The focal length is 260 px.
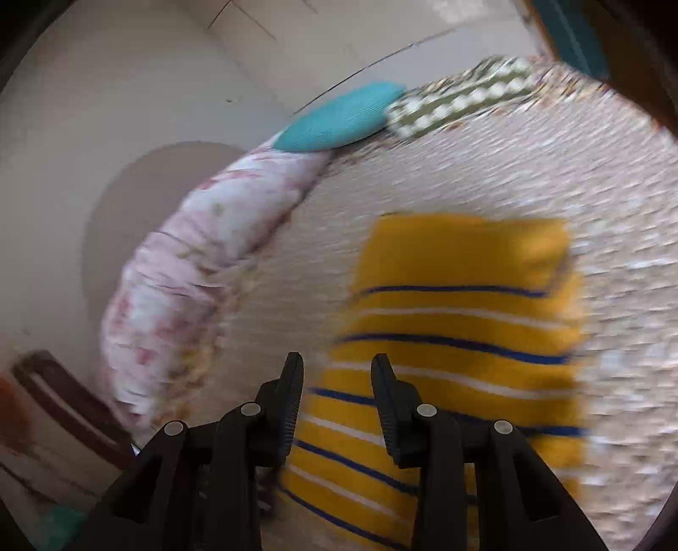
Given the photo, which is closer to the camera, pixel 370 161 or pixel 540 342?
pixel 540 342

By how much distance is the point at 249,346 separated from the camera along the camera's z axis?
39.8cm

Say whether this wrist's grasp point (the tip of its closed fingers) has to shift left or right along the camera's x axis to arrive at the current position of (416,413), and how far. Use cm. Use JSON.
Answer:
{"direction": "right", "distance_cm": 2.5}

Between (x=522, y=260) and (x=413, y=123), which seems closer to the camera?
(x=522, y=260)

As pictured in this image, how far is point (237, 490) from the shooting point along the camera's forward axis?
0.142 feet

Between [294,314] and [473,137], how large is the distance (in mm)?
459

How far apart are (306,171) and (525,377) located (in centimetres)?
79.4

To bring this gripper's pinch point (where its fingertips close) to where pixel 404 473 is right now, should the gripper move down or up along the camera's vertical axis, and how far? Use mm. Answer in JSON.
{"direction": "down", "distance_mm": 70}

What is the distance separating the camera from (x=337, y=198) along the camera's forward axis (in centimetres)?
56.7

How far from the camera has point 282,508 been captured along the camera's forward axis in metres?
0.16

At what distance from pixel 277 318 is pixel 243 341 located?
0.08 metres

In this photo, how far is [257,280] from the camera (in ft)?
1.80

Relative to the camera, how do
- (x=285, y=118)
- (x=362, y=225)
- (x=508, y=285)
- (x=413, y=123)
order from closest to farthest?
(x=508, y=285) → (x=362, y=225) → (x=413, y=123) → (x=285, y=118)

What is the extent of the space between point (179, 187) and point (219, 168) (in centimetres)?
33.5

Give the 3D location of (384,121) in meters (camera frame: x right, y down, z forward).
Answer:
(0.144, -0.485, 0.617)

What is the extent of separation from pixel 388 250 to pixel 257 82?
2.47 metres

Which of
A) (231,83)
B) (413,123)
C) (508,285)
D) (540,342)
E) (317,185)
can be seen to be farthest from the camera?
(231,83)

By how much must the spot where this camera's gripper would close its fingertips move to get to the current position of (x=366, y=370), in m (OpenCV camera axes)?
(0.022, 0.019, 0.049)

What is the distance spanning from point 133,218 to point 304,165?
1.04m

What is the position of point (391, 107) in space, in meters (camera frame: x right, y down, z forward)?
(0.141, -0.457, 0.515)

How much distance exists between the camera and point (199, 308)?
60.2cm

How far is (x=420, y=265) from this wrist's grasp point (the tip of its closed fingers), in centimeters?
11.2

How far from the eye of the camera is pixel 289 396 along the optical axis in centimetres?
8.6

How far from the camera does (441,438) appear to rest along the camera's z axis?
0.202 feet

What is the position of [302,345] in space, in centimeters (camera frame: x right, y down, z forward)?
(-4.0, 6.9, 32.5)

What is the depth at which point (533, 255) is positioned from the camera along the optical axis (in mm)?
136

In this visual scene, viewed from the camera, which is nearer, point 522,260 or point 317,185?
point 522,260
